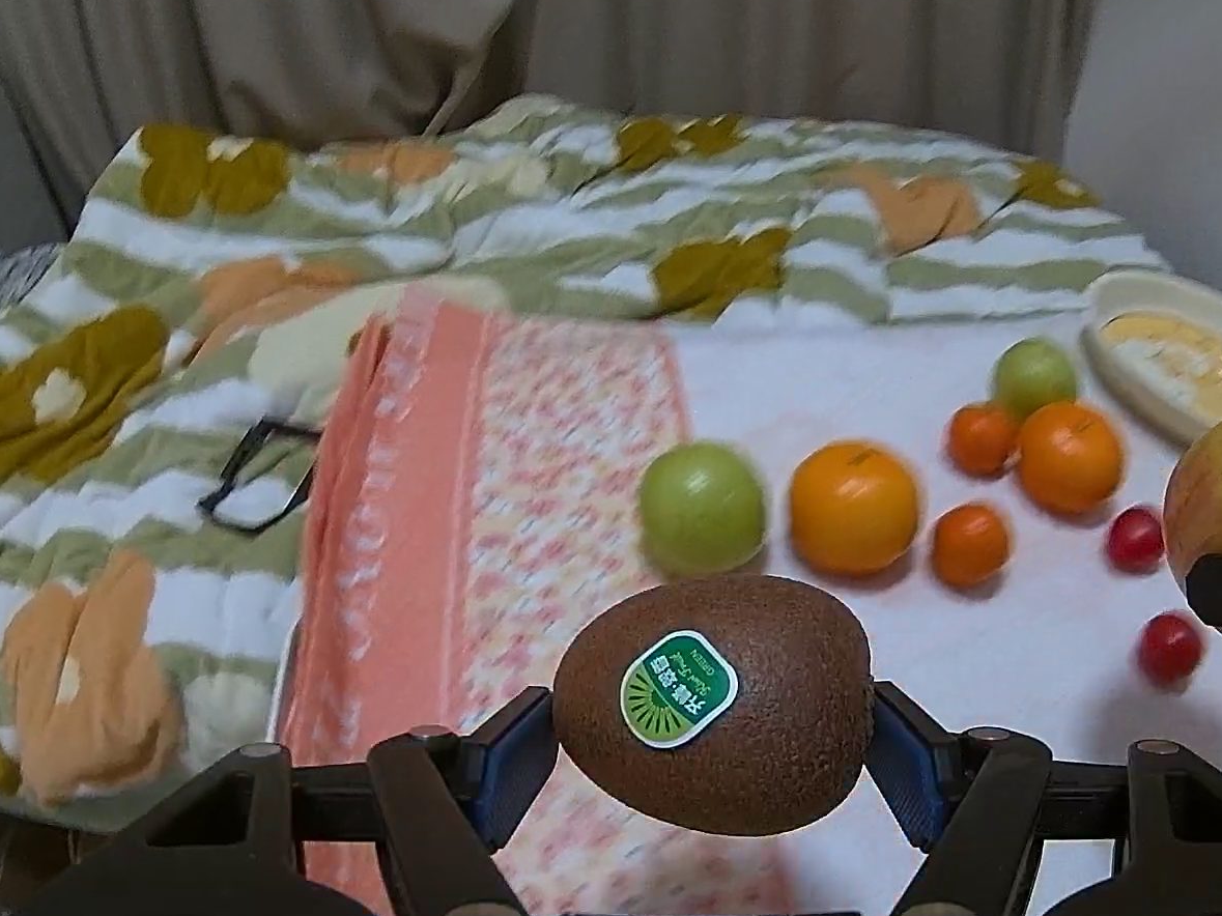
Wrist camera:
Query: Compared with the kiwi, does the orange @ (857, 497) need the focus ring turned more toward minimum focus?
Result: No.
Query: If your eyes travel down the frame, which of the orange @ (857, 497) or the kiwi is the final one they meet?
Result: The kiwi.
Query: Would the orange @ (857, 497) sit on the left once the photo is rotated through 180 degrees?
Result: Yes.
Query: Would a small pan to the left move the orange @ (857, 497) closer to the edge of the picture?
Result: Yes.
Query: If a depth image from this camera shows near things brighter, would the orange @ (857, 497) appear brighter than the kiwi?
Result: No.
